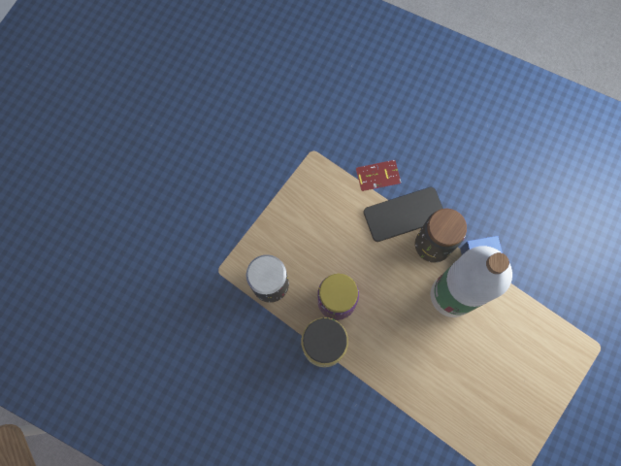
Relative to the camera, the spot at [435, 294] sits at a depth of 1123 millimetres.
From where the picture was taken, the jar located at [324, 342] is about 1034 millimetres away.
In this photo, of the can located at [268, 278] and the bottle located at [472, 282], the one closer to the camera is the bottle.
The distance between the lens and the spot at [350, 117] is 1271 millimetres.
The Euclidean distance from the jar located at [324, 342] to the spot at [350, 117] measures 505 millimetres.
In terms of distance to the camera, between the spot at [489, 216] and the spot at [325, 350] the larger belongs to the spot at [489, 216].
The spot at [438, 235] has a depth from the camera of 1055 millimetres.
